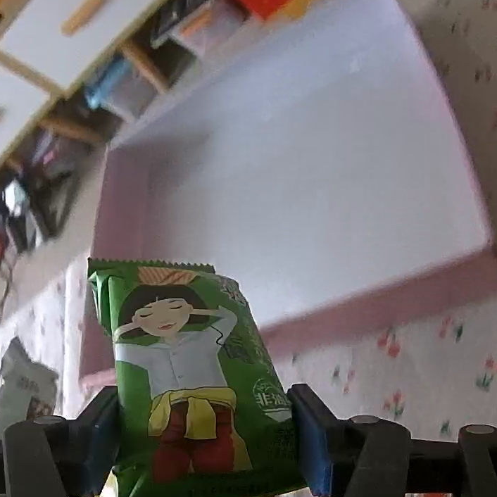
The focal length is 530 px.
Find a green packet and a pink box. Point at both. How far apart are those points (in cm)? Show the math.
Green packet: at (198, 384), depth ~ 12.9 cm
Pink box: at (297, 151), depth ~ 32.7 cm
Offset across the image ~ 12.0 cm
Depth offset = 32.7 - 12.9 = 19.8 cm
Distance = sqrt(offset across the image**2 + depth offset**2) = sqrt(12.0**2 + 19.8**2) = 23.2 cm
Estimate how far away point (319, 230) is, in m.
0.292
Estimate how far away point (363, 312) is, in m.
0.218
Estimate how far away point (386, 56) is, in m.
0.301
